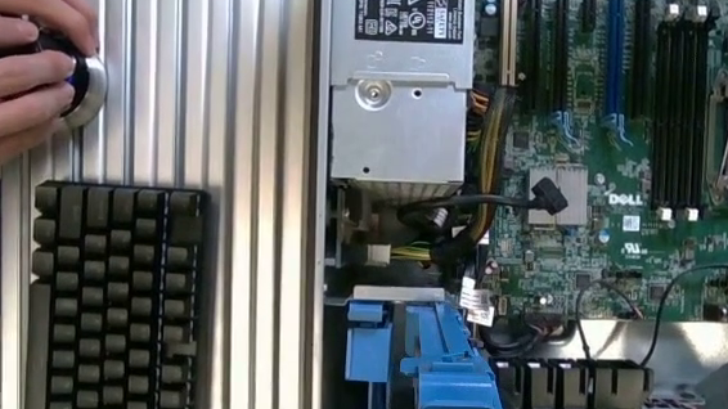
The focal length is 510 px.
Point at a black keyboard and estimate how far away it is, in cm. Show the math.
Position in the image: (118, 257)
Endpoints: (27, 373), (191, 382)
Apparent span = sqrt((191 - 27)^2 + (382 - 373)^2) = 164 px
True span ≈ 12.1 cm
Depth = focal length * true span / apparent span = 510 * 12.1 / 164 = 37.6 cm
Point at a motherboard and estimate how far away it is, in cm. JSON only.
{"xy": [670, 64], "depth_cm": 38.4}
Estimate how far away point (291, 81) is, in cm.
40.1
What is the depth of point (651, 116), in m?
0.387
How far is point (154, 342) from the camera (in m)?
0.375
